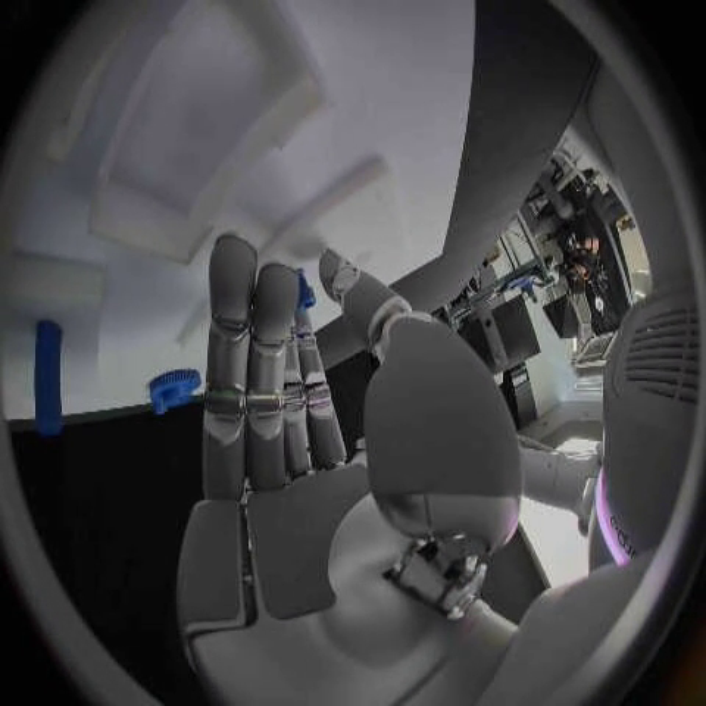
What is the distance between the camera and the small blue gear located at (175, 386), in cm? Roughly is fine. 16
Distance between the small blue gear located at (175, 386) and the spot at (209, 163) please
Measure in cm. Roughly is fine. 20
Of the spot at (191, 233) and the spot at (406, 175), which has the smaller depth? spot at (191, 233)
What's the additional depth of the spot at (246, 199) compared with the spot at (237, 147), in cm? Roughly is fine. 2
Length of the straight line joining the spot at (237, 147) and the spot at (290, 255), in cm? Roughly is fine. 6
